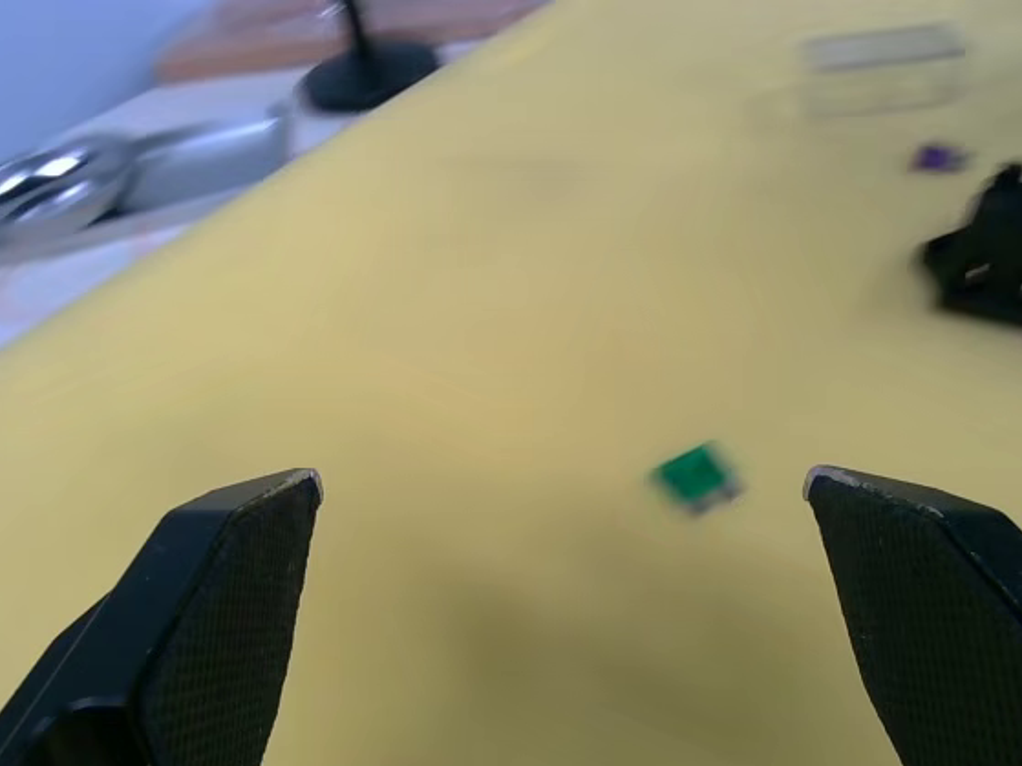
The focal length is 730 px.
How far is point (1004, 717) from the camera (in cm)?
6.3
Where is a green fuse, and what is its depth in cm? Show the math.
Pixel: (701, 476)
Opposite edges: (668, 495), (729, 464)
Apparent size = √((729 - 668)² + (495 - 464)²) = 68 px
Real size ≈ 2.0 cm
Distance = focal length × real size / apparent size = 730 × 2.0 / 68 = 21.5 cm
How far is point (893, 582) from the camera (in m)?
0.081
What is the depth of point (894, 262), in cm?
25.1
